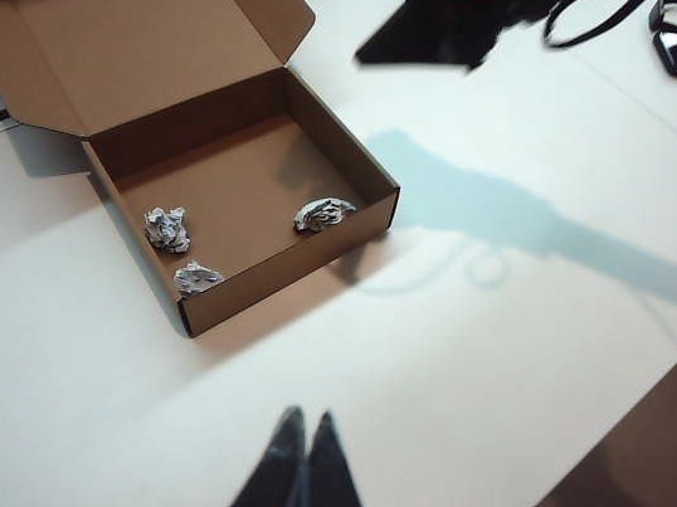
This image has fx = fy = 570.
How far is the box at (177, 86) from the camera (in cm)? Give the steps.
Physical size ≈ 24.4 cm
Edge pixels: (81, 140), (311, 13)
Apparent size = sqrt((311 - 81)^2 + (140 - 13)^2) = 263 px
Depth = focal length * physical size / apparent size = 570 * 24.4 / 263 = 52.9 cm
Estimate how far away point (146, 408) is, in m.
0.426
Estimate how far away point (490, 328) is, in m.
0.491
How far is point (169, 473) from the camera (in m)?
0.402
